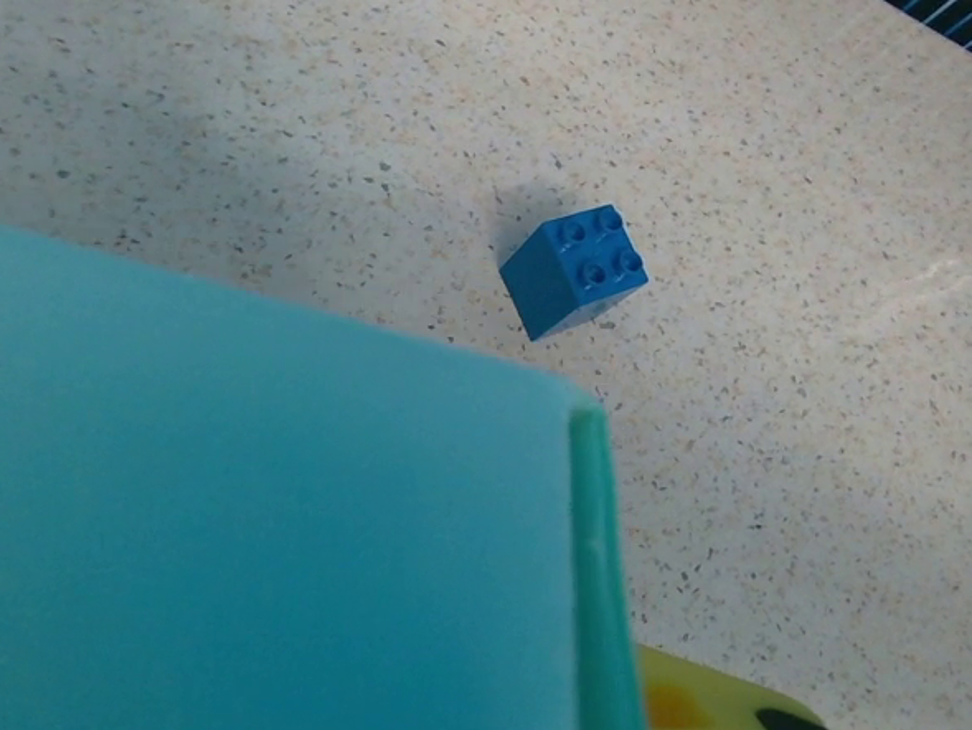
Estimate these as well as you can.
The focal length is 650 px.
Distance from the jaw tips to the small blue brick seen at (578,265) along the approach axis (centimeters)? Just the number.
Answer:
15.0
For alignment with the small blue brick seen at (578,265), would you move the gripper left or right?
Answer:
right
